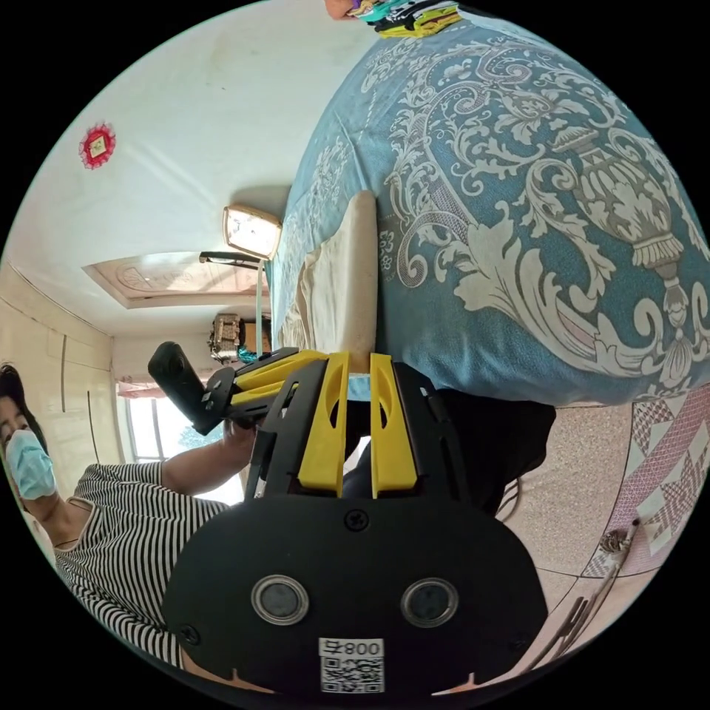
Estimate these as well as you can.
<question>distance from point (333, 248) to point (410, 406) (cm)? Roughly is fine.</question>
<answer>31 centimeters</answer>
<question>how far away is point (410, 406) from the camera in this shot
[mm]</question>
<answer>84 millimeters</answer>
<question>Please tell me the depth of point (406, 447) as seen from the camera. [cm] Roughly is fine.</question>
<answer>7 centimeters</answer>
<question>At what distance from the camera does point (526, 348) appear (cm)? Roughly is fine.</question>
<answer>9 centimeters</answer>
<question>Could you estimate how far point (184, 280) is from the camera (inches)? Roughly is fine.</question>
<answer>59 inches</answer>
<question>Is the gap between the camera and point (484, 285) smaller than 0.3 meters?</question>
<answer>yes</answer>
